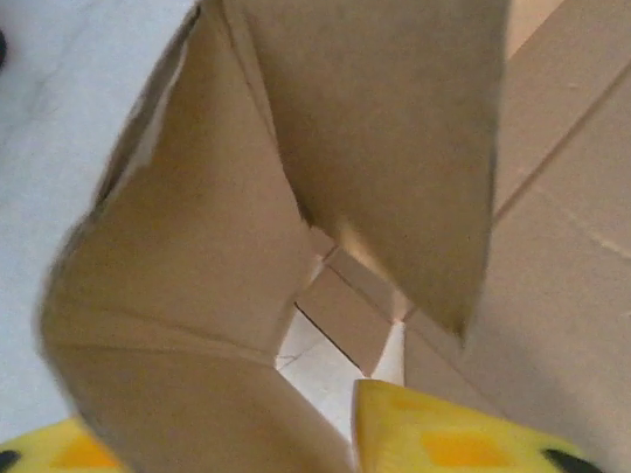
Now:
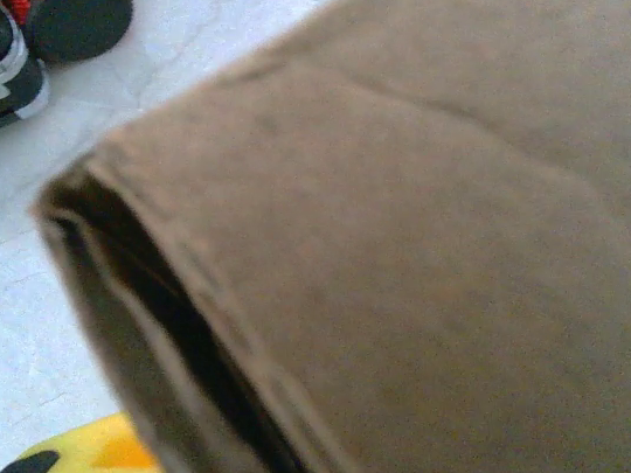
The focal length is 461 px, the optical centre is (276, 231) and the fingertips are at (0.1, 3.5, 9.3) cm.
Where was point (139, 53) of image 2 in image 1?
[23, 72]
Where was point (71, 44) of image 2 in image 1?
out of view
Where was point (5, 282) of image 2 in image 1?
out of view
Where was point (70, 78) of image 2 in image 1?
out of view
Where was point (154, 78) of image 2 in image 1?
[43, 91]
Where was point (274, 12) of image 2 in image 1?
[136, 6]
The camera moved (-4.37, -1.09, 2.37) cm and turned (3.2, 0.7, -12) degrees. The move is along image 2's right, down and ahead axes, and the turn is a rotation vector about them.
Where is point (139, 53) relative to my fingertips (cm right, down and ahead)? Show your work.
Match in image 1: (23, 72)
Lens distortion: small
Without the rotation = (23, 72) rotated by (-3.2, -0.7, 12) degrees = (56, 51)
Shift in x = 56 - 139 = -83 px
Pixels from centre = 56 - 276 = -220 px
Depth = (focal length × move right - pixels from centre × move ahead) / shift = (461 × (-4.37) - (-220) × 2.37) / (-83) = (-2014.57 - (-521.4)) / (-83) = -1493.17 / (-83) = 18.0 cm
Right of the camera = (x - centre x) × depth / focal length = (139 - 276) × 18.0 / 461 = -5.3 cm
Down from the camera = (y - centre y) × depth / focal length = (53 - 231) × 18.0 / 461 = -7.0 cm
From the fingertips = (right, down, depth) - fingertips = (-5.3, -7.0, 18.0) - (0.1, 3.5, 9.3) = (-5.4, -10.5, 8.7) cm
Is that point where the fingertips would close? no
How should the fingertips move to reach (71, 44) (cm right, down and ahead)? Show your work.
Match in image 1: out of view, so can't triangulate
Depth ≈ 16.2 cm
Right of the camera = (x - centre x) × depth / focal length = (71 - 276) × 16.2 / 461 = -7.2 cm
Down from the camera = (y - centre y) × depth / focal length = (44 - 231) × 16.2 / 461 = -6.6 cm
From the fingertips = (right, down, depth) - fingertips = (-7.2, -6.6, 16.2) - (0.1, 3.5, 9.3) = (-7.3, -10.1, 6.9) cm
Is that point where the fingertips would close? no
